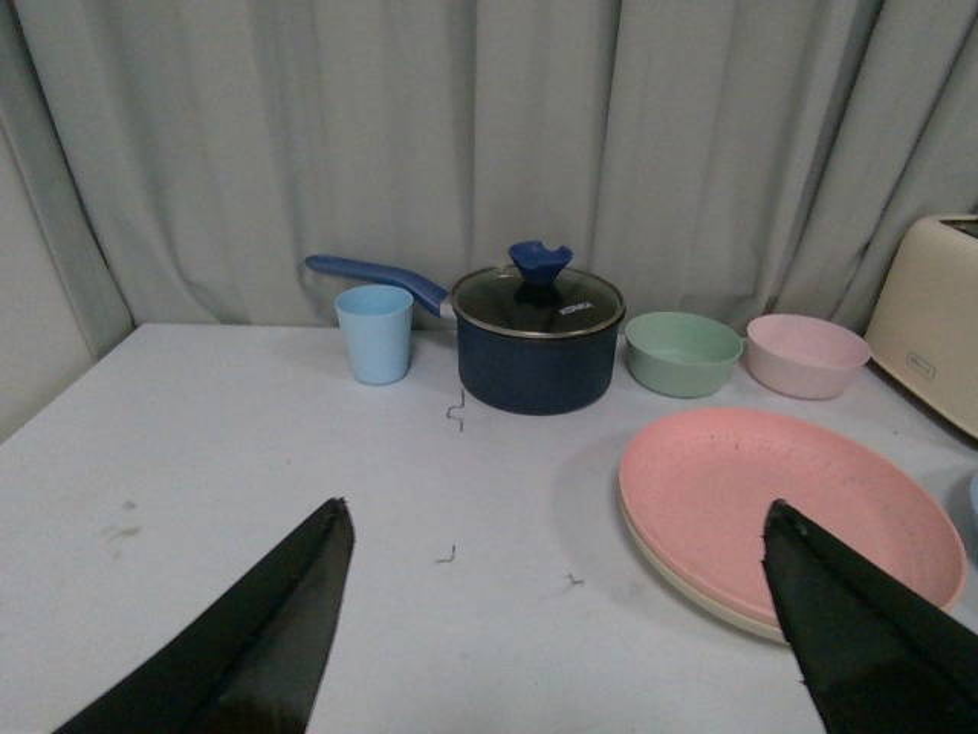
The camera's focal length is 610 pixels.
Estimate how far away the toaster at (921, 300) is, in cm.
61.3
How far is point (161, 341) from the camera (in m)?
0.693
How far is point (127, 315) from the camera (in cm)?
70.8
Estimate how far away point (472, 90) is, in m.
0.570
